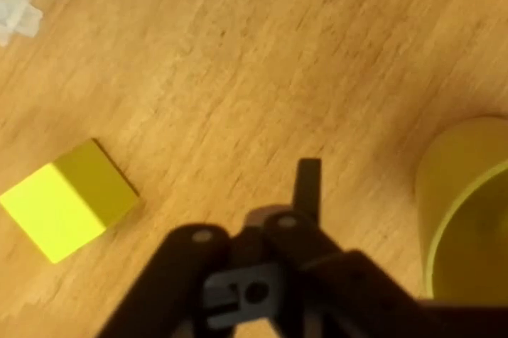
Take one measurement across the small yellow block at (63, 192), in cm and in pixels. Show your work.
Real size: about 3.4 cm
Edge pixels: (45, 165), (95, 238)
Size in pixels = sqrt((95 - 45)^2 + (238 - 165)^2) = 88 px
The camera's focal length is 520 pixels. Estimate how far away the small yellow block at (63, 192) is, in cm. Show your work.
Distance from the camera = focal length * real size / size in pixels = 520 * 3.4 / 88 = 20.1 cm
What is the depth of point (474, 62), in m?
0.22
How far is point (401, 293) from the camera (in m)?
0.09
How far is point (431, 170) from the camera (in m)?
0.19
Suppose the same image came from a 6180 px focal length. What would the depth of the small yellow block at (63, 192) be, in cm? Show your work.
Distance from the camera = focal length * real size / size in pixels = 6180 * 3.4 / 88 = 238.8 cm
